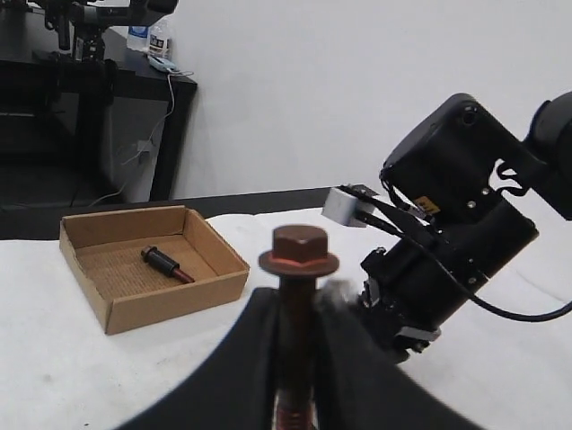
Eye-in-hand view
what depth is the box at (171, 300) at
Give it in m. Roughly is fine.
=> 0.44 m
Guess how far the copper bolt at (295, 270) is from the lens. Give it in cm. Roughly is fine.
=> 10 cm
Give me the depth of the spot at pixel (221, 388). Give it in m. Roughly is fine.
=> 0.07 m
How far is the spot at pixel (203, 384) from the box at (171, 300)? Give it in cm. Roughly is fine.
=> 39 cm
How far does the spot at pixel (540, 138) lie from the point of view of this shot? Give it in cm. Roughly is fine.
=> 30 cm
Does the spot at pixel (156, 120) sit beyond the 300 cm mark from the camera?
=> No
